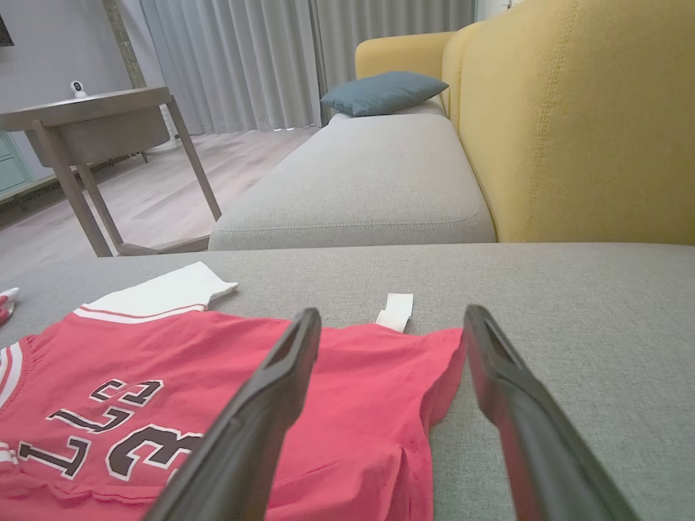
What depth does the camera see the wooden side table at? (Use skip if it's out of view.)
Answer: about 103.5 centimeters
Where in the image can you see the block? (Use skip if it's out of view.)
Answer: skip
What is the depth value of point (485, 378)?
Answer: about 8.1 centimeters
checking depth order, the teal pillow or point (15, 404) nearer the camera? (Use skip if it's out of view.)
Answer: point (15, 404)
